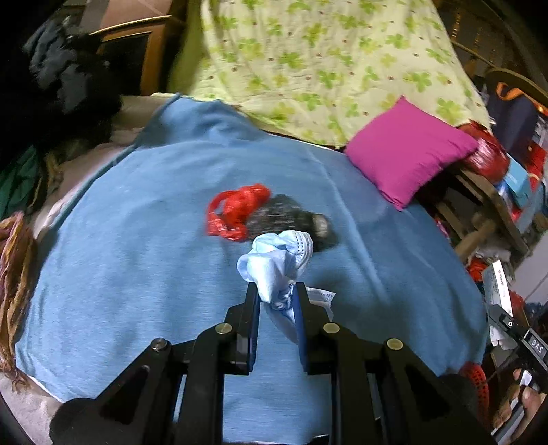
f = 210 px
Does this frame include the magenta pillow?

Yes

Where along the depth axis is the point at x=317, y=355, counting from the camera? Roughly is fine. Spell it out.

Seven centimetres

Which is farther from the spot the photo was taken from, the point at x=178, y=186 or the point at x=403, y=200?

The point at x=403, y=200

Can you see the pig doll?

No

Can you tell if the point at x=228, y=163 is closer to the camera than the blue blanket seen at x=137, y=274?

No

